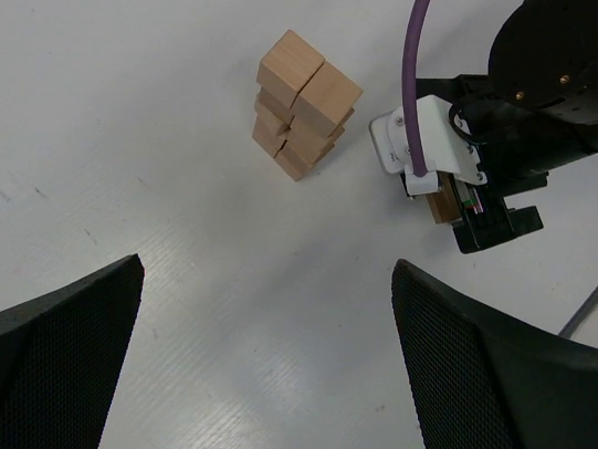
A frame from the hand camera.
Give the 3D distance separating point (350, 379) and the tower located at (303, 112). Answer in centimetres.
About 24.9 cm apart.

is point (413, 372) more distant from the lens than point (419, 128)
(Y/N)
N

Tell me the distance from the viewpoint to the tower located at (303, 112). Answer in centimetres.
Looks like 27.9 cm.

